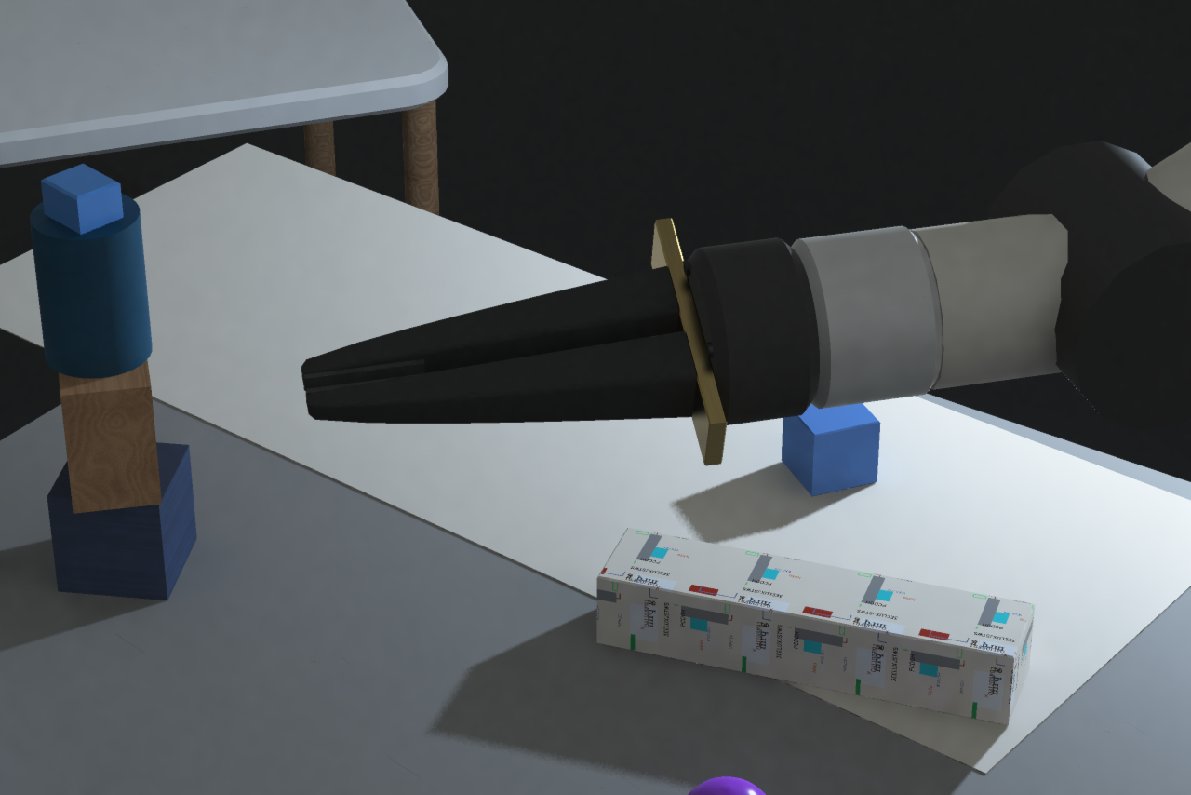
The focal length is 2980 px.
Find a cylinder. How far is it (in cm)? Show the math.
Position in the image: (92, 294)
Edge pixels: (38, 293), (145, 282)
Apparent size = √((145 − 38)² + (293 − 282)²) = 108 px
Actual size ≈ 4.8 cm
Distance = focal length × actual size / apparent size = 2980 × 4.8 / 108 = 132.4 cm
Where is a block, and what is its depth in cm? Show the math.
Position in the image: (82, 198)
Edge pixels: (44, 213), (119, 184)
Apparent size = √((119 − 44)² + (213 − 184)²) = 80 px
Actual size ≈ 3.8 cm
Distance = focal length × actual size / apparent size = 2980 × 3.8 / 80 = 141.6 cm
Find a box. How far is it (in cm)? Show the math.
Position in the image: (816, 625)
Edge pixels: (596, 579), (1028, 666)
Apparent size = √((1028 − 596)² + (666 − 579)²) = 441 px
Actual size ≈ 19.8 cm
Distance = focal length × actual size / apparent size = 2980 × 19.8 / 441 = 133.8 cm
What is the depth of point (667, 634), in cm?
136.2
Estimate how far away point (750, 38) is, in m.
3.573
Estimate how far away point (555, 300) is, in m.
0.976
